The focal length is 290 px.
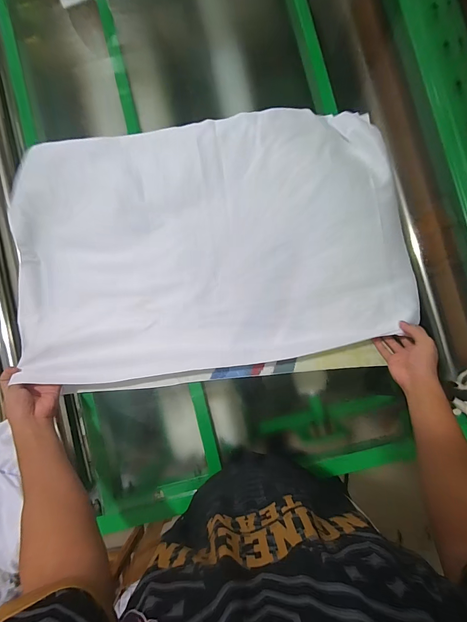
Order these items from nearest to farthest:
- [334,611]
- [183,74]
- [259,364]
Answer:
[334,611] < [259,364] < [183,74]

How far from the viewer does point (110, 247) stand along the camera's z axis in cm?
69.7

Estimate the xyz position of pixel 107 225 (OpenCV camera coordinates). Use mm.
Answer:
(-293, -193, 700)

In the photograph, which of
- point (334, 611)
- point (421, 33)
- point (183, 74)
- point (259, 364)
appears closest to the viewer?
point (334, 611)

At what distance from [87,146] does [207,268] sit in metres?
0.375

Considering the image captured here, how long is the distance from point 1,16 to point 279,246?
877 mm

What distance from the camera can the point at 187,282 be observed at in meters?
0.692

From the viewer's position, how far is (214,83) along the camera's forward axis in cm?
114.1

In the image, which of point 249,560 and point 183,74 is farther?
point 183,74

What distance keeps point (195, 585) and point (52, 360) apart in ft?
1.758

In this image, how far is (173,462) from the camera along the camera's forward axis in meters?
0.932

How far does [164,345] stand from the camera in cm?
66.4

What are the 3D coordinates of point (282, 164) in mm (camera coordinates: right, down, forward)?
(109, -318, 677)

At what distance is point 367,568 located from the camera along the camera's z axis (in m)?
0.209

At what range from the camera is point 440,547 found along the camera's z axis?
382 millimetres

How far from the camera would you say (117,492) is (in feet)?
2.119

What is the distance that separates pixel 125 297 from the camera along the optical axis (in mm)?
683

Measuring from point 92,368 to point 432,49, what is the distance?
1.067 meters

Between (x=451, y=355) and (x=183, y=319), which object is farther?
(x=451, y=355)

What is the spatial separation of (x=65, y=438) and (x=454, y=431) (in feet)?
2.516

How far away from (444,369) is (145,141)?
3.295ft

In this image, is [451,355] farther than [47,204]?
Yes

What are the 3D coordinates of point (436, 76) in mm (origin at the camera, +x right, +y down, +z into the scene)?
(469, -537, 730)
